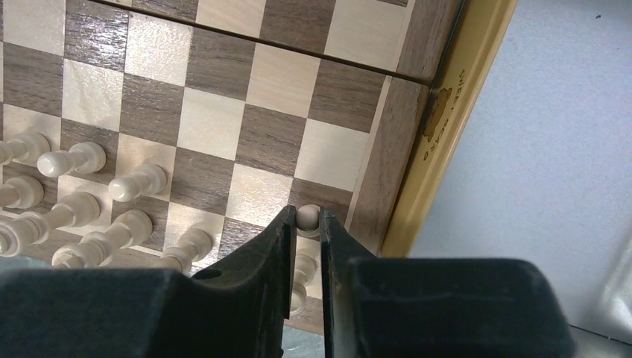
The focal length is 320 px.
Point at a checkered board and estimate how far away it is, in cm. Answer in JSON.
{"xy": [249, 115], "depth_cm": 15.6}
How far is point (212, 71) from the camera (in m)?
0.15
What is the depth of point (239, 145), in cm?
16.0
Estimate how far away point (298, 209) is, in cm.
16.5
